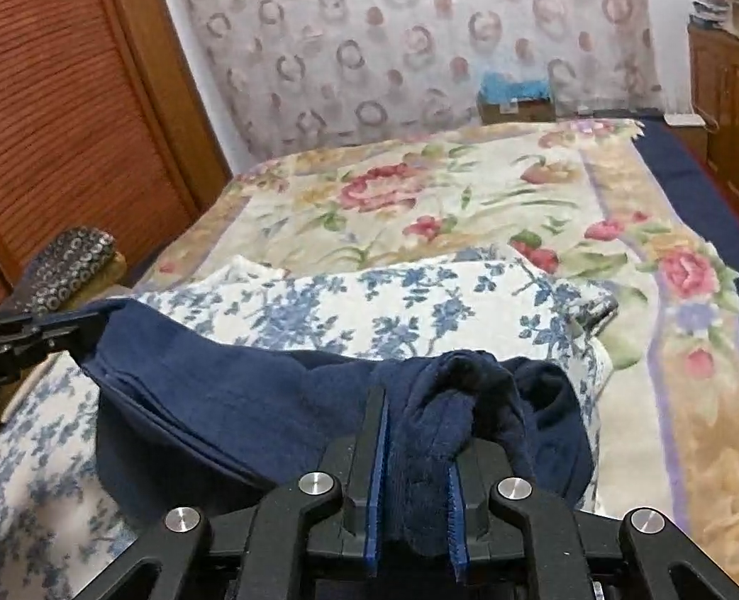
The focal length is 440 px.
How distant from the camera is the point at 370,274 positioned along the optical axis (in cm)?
37.2

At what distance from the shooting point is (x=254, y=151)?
231.7 centimetres

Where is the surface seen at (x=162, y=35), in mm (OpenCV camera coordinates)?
(-1091, -1317, 1751)

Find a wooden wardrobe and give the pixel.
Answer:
[20,66]

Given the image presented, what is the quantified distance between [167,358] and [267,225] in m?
1.029

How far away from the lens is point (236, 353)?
0.628ft

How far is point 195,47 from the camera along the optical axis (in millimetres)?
1946

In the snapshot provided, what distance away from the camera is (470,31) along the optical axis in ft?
5.366

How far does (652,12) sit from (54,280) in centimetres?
219.1

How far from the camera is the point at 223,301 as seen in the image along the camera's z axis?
413mm

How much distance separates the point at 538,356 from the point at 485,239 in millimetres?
609

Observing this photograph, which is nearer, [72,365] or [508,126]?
[72,365]

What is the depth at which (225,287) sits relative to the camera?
430 millimetres

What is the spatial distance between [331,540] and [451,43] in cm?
204.4

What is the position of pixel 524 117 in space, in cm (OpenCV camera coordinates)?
(61.1, -73.5, 157.7)

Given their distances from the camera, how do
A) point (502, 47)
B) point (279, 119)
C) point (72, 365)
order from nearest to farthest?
point (72, 365), point (502, 47), point (279, 119)

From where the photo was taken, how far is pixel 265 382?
0.570ft

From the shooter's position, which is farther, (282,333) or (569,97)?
(569,97)
